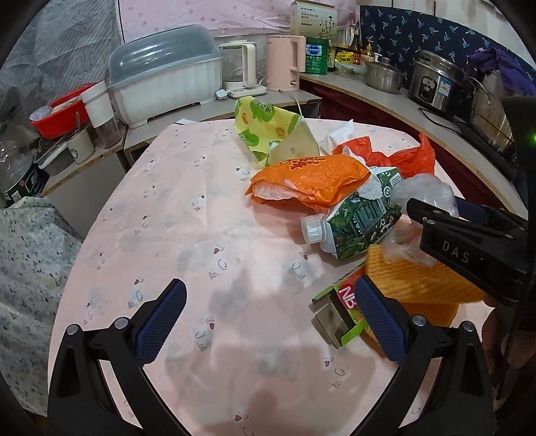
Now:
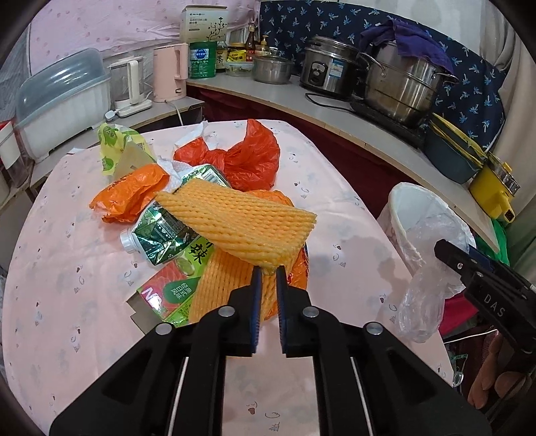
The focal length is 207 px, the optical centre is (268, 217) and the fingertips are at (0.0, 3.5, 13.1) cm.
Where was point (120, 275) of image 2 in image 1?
[285, 265]
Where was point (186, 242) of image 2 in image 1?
[372, 241]
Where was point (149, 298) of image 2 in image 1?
[346, 298]
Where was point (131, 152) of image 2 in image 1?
[297, 133]
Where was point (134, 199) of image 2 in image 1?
[338, 188]
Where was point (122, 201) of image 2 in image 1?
[329, 188]
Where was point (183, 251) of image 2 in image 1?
[368, 249]
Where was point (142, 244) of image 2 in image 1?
[335, 237]
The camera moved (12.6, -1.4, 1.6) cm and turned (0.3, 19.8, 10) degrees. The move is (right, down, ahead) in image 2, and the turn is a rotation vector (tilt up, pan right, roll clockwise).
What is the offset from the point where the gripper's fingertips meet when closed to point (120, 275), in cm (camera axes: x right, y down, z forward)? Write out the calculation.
Match in image 1: (285, 265)
Lens distortion: too large to triangulate
Estimated depth ≈ 18.6 cm
Right of the camera ≈ -17.1 cm
Down from the camera ≈ 6.7 cm
From the fingertips = (right, down, depth) - fingertips = (-17.1, 6.7, 18.6) - (0.0, 3.5, 13.1) = (-17.1, 3.2, 5.5) cm
Between the fingers? no
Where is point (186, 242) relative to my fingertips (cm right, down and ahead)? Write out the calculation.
Match in image 1: (372, 241)
Lens distortion: too large to triangulate
Estimated depth ≈ 20.5 cm
Right of the camera ≈ -8.7 cm
Down from the camera ≈ 2.7 cm
From the fingertips = (right, down, depth) - fingertips = (-8.7, 2.7, 20.5) - (0.0, 3.5, 13.1) = (-8.7, -0.8, 7.4) cm
Between the fingers? no
